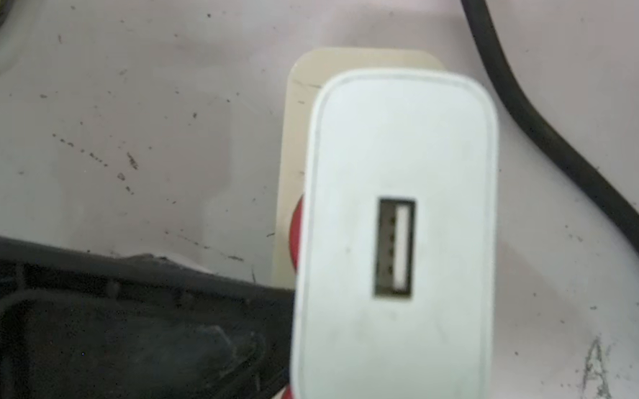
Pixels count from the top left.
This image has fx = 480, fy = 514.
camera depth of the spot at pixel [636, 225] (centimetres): 14
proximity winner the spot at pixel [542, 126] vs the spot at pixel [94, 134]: spot at pixel [542, 126]
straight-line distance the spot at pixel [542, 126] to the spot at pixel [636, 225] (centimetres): 4
